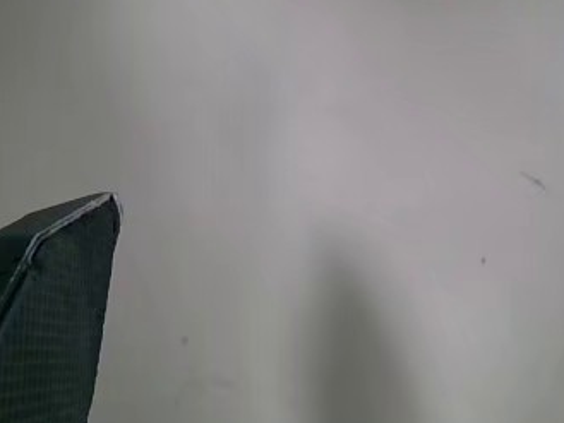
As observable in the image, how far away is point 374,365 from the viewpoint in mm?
158

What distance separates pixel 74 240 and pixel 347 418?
3.49 inches

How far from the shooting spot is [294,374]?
15.8 centimetres

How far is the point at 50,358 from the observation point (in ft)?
0.24

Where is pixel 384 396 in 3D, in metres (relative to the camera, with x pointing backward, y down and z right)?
(-0.154, 0.041, 0.023)

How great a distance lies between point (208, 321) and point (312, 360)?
2.7 centimetres

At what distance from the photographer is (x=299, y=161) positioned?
0.20 m

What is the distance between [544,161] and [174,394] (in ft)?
0.40

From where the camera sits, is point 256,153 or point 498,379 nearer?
point 498,379

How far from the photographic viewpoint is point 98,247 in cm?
9.3

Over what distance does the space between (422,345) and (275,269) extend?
4.1 centimetres

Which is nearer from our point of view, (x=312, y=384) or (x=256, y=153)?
(x=312, y=384)

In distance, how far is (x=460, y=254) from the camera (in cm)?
17.5

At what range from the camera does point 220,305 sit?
0.17 m

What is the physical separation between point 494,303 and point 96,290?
107 millimetres

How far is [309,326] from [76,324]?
8.9cm

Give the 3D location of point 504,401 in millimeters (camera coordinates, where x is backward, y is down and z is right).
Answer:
(-150, 42, 49)

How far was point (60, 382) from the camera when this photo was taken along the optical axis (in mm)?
76

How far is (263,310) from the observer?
0.17 meters

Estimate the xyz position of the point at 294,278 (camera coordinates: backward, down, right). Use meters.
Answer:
(-0.173, 0.017, 0.003)
